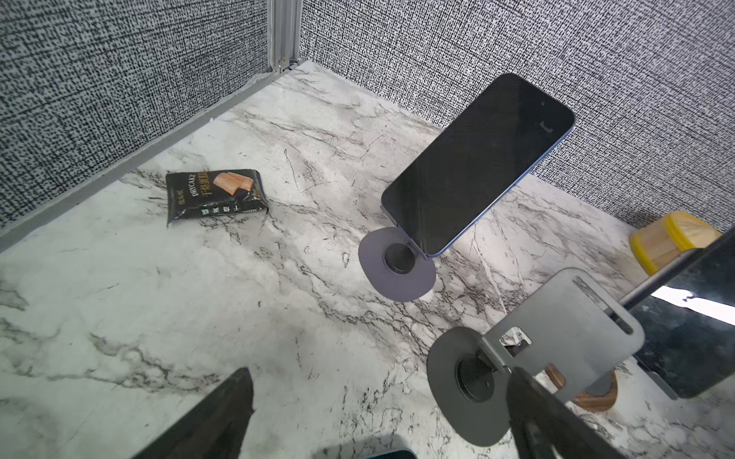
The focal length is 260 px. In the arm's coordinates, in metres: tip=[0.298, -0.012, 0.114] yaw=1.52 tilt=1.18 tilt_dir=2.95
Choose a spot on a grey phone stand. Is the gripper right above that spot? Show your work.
Grey phone stand: at (583, 332)
Going straight down, the gripper lands at: (324, 416)
Offset right in the image ≈ 0.137 m
Offset up in the image ≈ 0.036 m
Image right, in the arm's axes = (cos(yaw), sin(yaw)) = (cos(1.52), sin(1.52)) = (0.051, 0.999)
Image up, in the arm's axes = (-sin(yaw), cos(yaw)) = (-0.999, 0.051)
Move = offset right × image right + offset up × image up = 0.137 × (0.051, 0.999) + 0.036 × (-0.999, 0.051) = (-0.029, 0.139) m
New position = tip + move = (0.298, -0.012) + (-0.029, 0.139) = (0.269, 0.127) m
Length of the move = √((-0.029)² + 0.139²) = 0.142 m
Lined up (within 0.02 m)? 0.142 ≥ 0.02, so no
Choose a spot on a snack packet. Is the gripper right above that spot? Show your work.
Snack packet: at (210, 193)
Going straight down, the gripper lands at: (324, 416)
Offset right in the image ≈ -0.118 m
Offset up in the image ≈ 0.142 m
Image right, in the arm's axes = (cos(yaw), sin(yaw)) = (cos(1.52), sin(1.52)) = (0.051, 0.999)
Image up, in the arm's axes = (-sin(yaw), cos(yaw)) = (-0.999, 0.051)
Move = offset right × image right + offset up × image up = -0.118 × (0.051, 0.999) + 0.142 × (-0.999, 0.051) = (-0.148, -0.111) m
New position = tip + move = (0.298, -0.012) + (-0.148, -0.111) = (0.150, -0.123) m
Length of the move = √((-0.148)² + (-0.111)²) = 0.185 m
Lined up (within 0.02 m)? 0.185 ≥ 0.02, so no
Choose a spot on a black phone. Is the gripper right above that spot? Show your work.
Black phone: at (511, 126)
Going straight down, the gripper lands at: (324, 416)
Offset right in the image ≈ 0.097 m
Offset up in the image ≈ 0.162 m
Image right, in the arm's axes = (cos(yaw), sin(yaw)) = (cos(1.52), sin(1.52)) = (0.051, 0.999)
Image up, in the arm's axes = (-sin(yaw), cos(yaw)) = (-0.999, 0.051)
Move = offset right × image right + offset up × image up = 0.097 × (0.051, 0.999) + 0.162 × (-0.999, 0.051) = (-0.157, 0.105) m
New position = tip + move = (0.298, -0.012) + (-0.157, 0.105) = (0.141, 0.093) m
Length of the move = √((-0.157)² + 0.105²) = 0.189 m
Lined up (within 0.02 m)? 0.189 ≥ 0.02, so no
